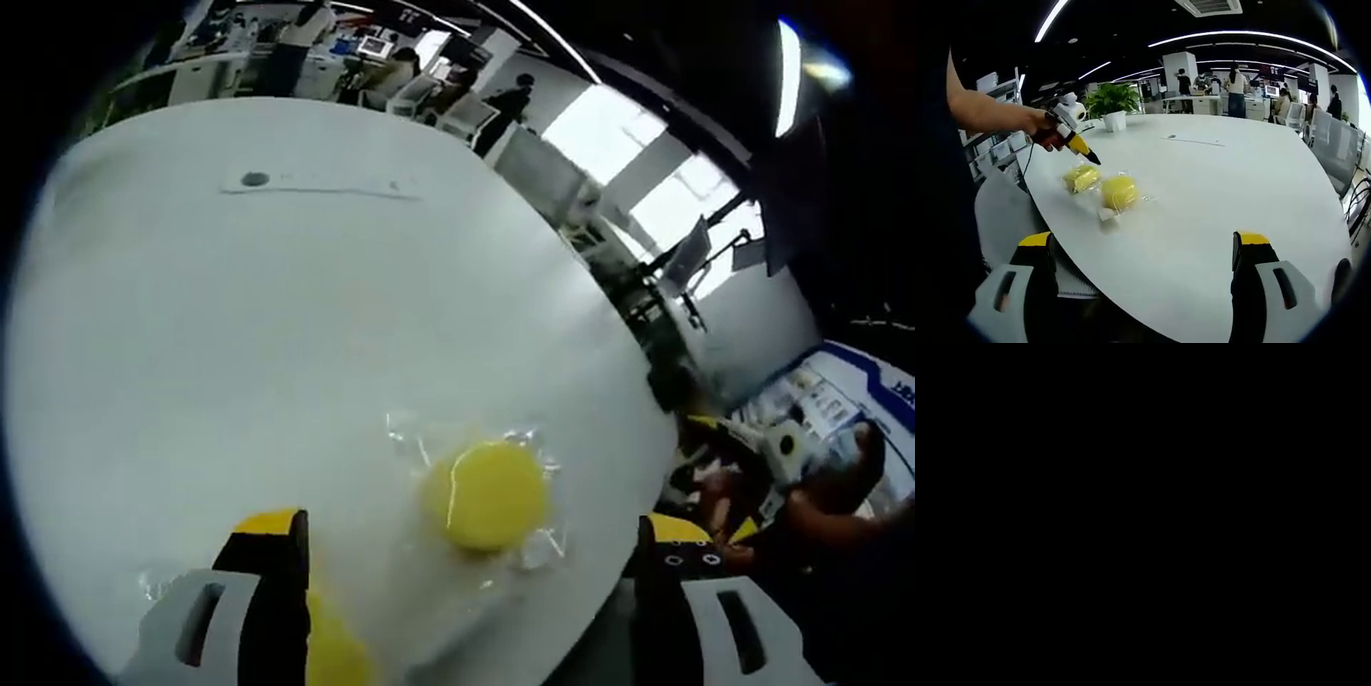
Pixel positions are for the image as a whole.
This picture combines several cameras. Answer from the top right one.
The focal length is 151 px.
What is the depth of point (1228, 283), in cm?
13.2
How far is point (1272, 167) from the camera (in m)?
0.345
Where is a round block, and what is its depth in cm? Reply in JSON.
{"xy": [1119, 191], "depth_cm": 29.9}
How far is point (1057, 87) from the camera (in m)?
4.950
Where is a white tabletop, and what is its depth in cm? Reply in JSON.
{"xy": [1236, 207], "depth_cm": 25.3}
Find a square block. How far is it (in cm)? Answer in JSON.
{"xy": [1081, 176], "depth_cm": 40.0}
